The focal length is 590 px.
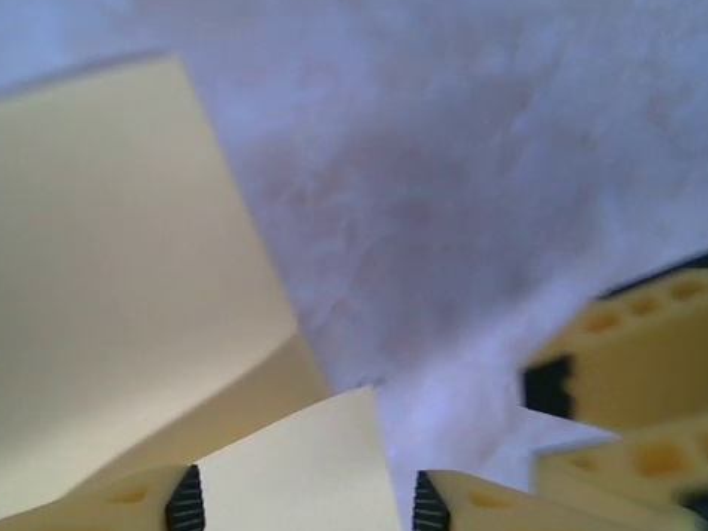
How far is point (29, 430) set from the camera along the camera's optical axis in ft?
0.451

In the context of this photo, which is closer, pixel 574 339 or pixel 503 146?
pixel 574 339

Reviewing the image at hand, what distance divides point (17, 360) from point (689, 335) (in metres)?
0.175

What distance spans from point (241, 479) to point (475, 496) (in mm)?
107

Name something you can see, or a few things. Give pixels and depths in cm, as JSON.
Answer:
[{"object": "paper", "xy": [63, 308], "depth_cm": 14.7}]

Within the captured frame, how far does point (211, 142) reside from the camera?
182 mm

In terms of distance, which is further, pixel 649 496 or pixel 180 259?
pixel 180 259

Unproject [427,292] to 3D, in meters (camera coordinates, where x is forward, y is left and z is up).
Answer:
(0.228, -0.028, -0.010)

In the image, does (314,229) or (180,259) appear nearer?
(180,259)

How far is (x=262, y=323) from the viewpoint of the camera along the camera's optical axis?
0.182 metres

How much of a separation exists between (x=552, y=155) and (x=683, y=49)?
18.7cm

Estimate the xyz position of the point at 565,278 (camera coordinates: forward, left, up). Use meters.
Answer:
(0.285, -0.100, -0.006)

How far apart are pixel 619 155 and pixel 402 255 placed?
0.177 m

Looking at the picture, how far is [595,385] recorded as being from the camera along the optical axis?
17.3 cm

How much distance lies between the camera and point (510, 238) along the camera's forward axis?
26.4cm

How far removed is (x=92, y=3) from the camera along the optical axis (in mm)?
165

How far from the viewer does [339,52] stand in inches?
8.68

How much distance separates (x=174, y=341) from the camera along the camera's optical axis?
0.164m
